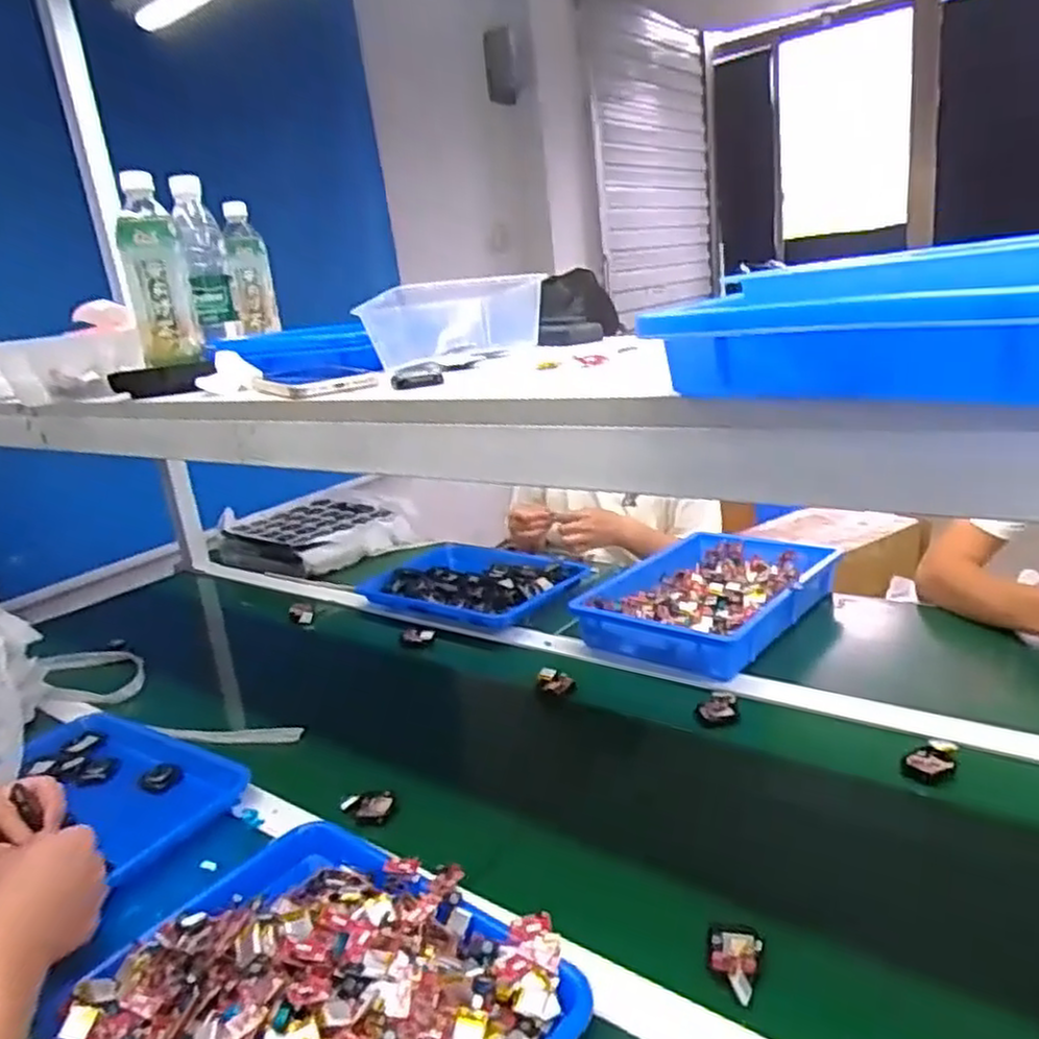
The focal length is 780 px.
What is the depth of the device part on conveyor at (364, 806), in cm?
78.5
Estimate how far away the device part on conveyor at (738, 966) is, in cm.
56.6
